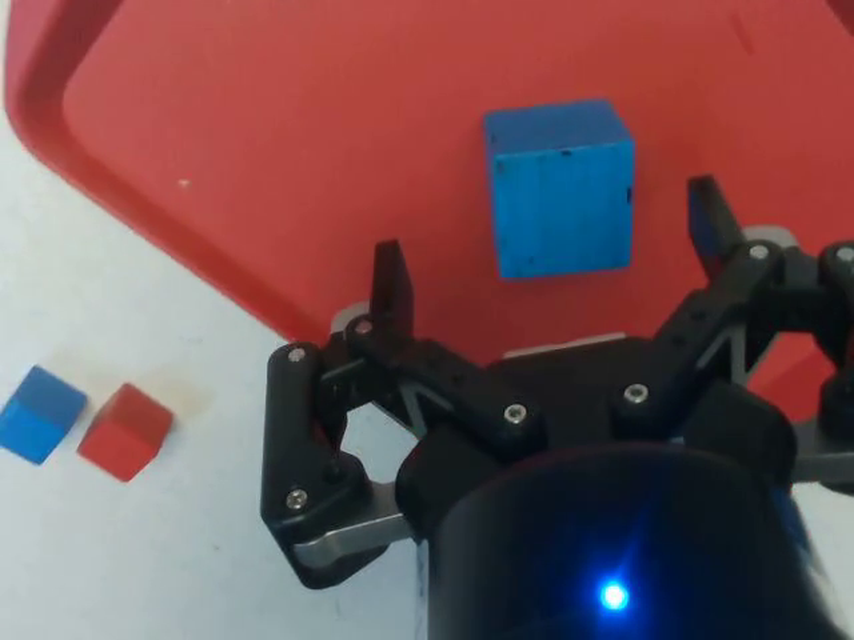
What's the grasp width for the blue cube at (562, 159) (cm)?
4.9 cm or so.

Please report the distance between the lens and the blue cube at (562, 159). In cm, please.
The camera is 27.7 cm from the blue cube at (562, 159).

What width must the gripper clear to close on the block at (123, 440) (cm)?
Just about 3.3 cm.

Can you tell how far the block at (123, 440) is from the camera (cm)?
Roughly 37.2 cm from the viewpoint.

